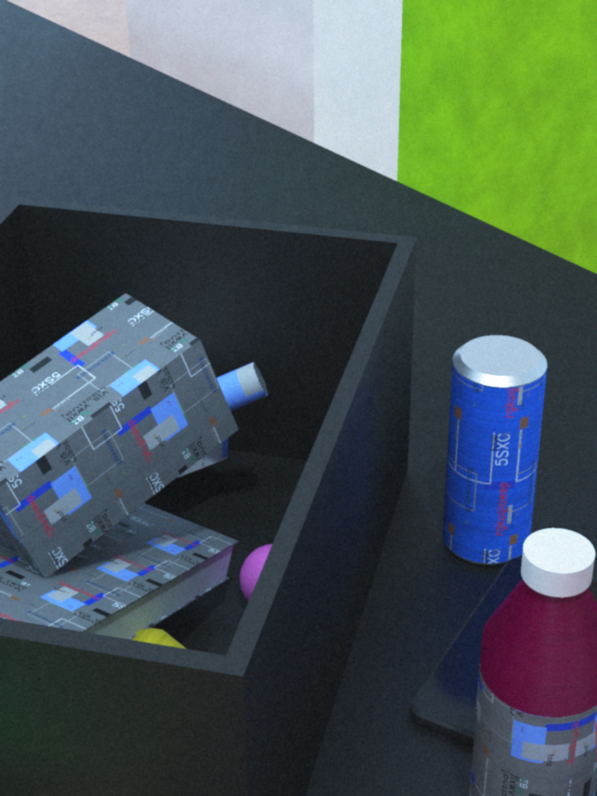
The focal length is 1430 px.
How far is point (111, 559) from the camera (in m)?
0.745
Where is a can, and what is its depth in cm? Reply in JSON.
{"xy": [493, 448], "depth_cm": 81.0}
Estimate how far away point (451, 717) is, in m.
0.746
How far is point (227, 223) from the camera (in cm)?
87.1
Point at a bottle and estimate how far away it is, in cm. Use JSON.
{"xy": [540, 677], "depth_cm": 60.9}
